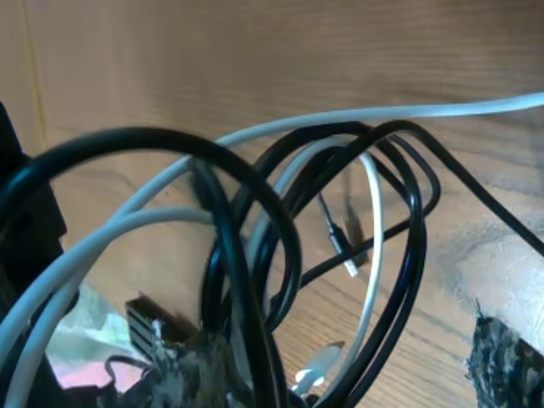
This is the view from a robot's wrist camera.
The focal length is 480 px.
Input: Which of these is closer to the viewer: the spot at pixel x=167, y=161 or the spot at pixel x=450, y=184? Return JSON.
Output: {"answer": "spot at pixel x=450, y=184"}
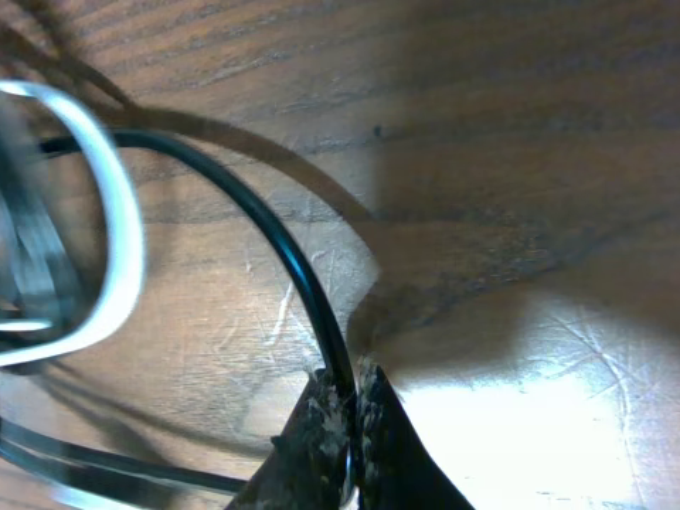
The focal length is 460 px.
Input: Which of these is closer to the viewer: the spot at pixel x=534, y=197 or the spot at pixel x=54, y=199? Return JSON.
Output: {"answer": "spot at pixel x=534, y=197"}
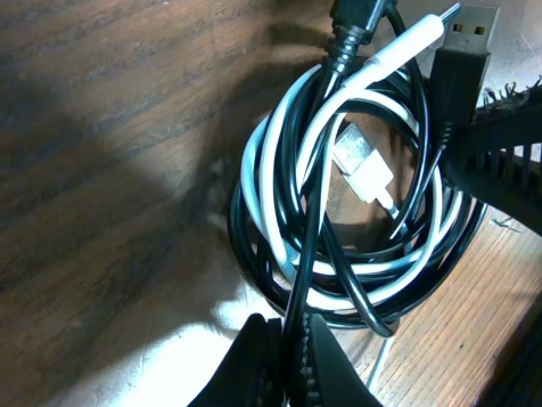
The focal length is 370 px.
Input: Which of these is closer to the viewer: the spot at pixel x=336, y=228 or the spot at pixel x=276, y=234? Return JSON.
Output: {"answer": "spot at pixel x=276, y=234"}
